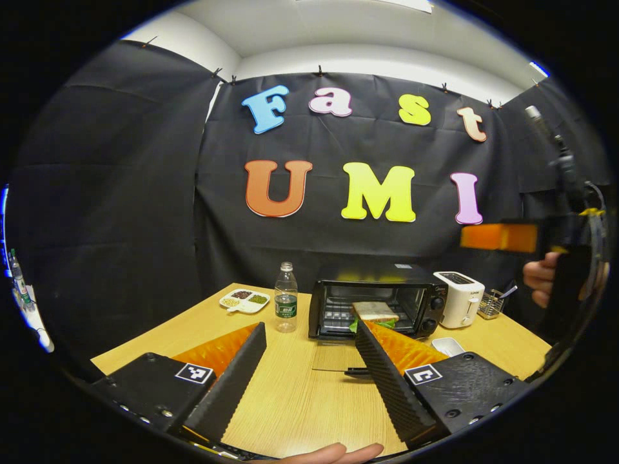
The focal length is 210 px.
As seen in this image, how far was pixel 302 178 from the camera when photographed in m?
0.872

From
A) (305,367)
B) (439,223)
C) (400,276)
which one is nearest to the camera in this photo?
(305,367)

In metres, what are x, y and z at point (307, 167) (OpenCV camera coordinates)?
(-0.008, -0.327, 0.873)

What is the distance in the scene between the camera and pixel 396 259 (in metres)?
0.806

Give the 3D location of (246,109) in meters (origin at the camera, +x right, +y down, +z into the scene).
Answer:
(-0.327, -0.715, 0.850)

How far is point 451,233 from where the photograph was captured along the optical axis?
0.757 m

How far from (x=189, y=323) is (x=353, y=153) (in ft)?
3.165

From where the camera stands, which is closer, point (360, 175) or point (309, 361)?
point (309, 361)

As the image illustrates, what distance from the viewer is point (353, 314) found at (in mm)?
504

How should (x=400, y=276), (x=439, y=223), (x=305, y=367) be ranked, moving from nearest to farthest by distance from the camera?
(x=305, y=367)
(x=400, y=276)
(x=439, y=223)

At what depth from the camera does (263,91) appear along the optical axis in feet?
2.785

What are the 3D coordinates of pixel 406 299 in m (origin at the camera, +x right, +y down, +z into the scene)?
(0.264, 0.208, 0.490)

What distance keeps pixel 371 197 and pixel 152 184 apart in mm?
911

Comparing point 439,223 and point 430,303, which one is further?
point 439,223

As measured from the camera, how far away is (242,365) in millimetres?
87

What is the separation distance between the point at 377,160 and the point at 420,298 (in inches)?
27.64

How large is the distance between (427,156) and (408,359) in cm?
100.7

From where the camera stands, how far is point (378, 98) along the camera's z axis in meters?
0.827

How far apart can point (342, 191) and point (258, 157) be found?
1.387 feet

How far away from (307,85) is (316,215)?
834 millimetres

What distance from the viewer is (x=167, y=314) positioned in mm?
684

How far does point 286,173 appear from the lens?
2.862 feet

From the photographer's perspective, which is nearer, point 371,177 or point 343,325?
point 343,325
